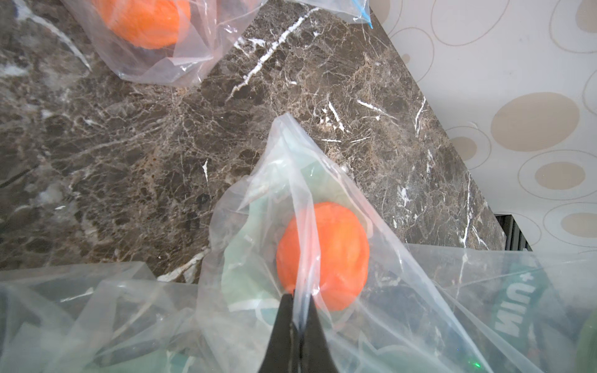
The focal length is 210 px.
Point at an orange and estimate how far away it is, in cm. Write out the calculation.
Pixel: (148, 22)
Edge pixels: (106, 24), (188, 24)
Span in the image = 188 - 106 = 82 px
Real span ≈ 5.4 cm
Depth = focal length × real span / span in the image = 210 × 5.4 / 82 = 13.8 cm
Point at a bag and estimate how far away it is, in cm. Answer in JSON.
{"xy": [160, 42], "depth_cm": 13.7}
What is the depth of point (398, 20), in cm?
41.9
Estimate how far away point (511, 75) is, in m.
0.362
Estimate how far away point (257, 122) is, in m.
0.211
